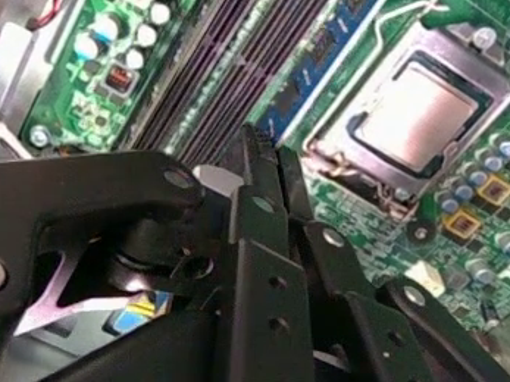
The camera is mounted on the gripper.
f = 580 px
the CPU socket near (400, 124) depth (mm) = 205
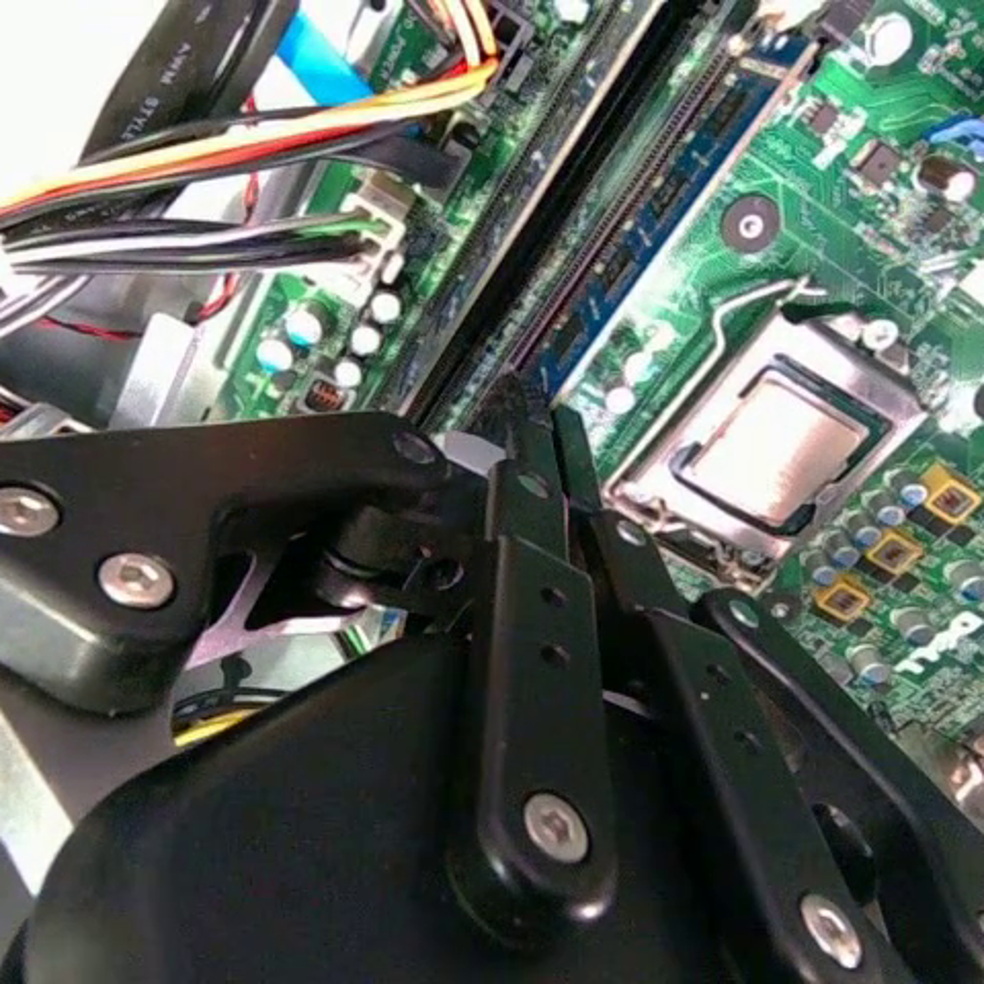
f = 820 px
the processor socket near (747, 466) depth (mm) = 191
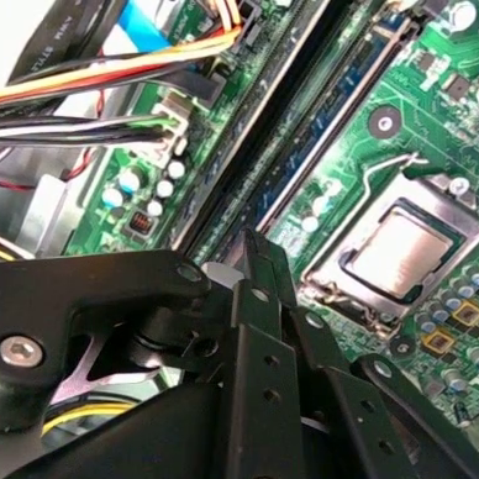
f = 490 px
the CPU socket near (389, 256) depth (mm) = 197
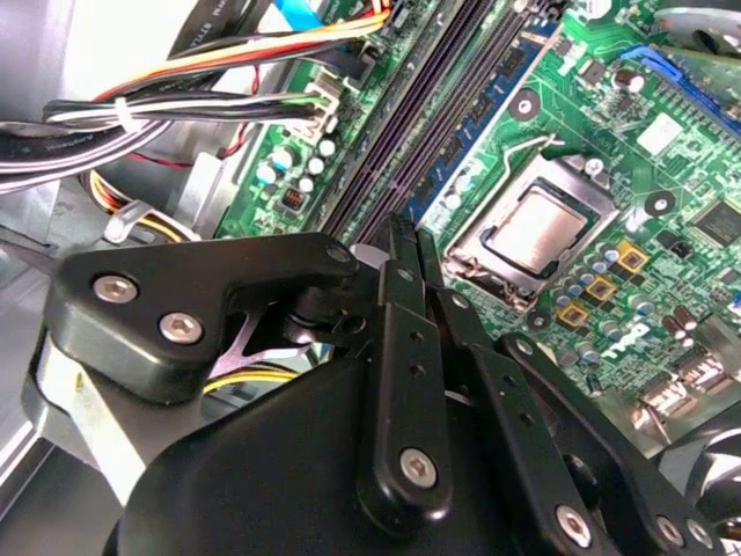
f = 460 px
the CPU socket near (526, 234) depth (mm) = 197
